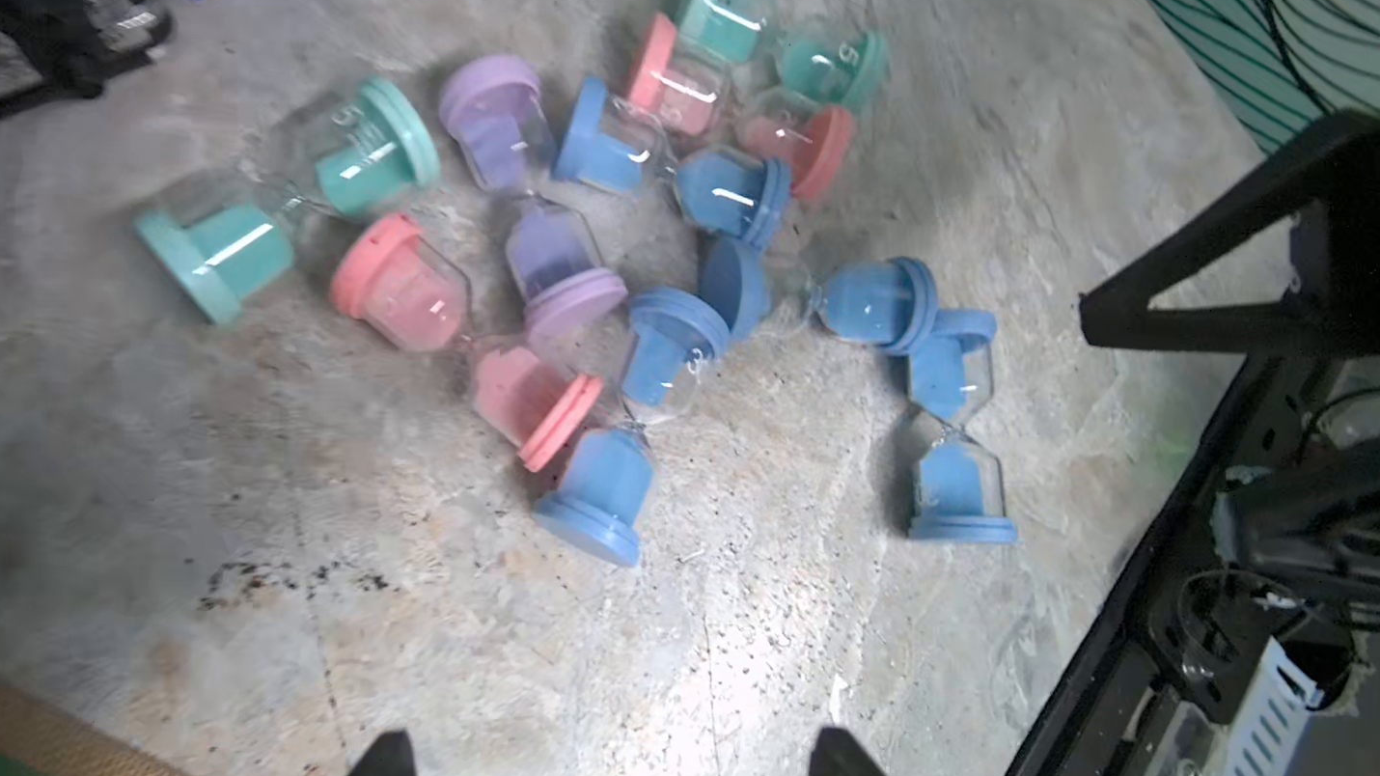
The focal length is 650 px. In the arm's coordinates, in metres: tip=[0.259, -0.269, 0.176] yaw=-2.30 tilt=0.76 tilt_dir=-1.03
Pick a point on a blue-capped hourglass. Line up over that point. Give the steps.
Blue-capped hourglass: pixel (625, 442)
Where the gripper would land: (492, 630)
Offset right in the image ~ 0.046 m
Offset up in the image ~ 0.068 m
Image right, in the arm's axes = (cos(yaw), sin(yaw)) = (cos(-2.30), sin(-2.30)) = (-0.666, -0.746)
Image up, in the arm's axes = (-sin(yaw), cos(yaw)) = (0.746, -0.666)
Move = offset right * image right + offset up * image up = 0.046 * (-0.666, -0.746) + 0.068 * (0.746, -0.666) = (0.020, -0.080) m
New position = tip + move = (0.259, -0.269) + (0.020, -0.080) = (0.279, -0.349) m
Distance to move = sqrt(0.020**2 + (-0.080)**2) = 0.082 m
Lined up already (within 0.02 m)? 0.082 >= 0.02, so no
